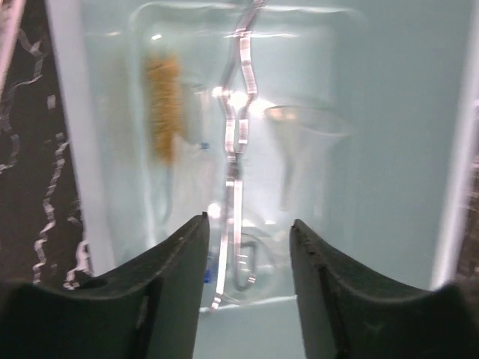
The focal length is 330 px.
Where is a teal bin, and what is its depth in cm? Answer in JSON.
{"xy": [371, 69], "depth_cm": 25.1}
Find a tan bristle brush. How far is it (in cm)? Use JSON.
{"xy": [162, 66], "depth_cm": 25.3}
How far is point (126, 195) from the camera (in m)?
0.287
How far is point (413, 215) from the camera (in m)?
0.221
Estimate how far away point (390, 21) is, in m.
0.223
